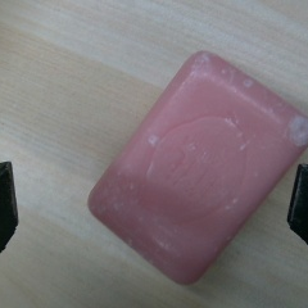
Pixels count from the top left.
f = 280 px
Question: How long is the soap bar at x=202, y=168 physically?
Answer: ~0.075 m

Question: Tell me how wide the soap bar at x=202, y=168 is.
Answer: ~0.049 m

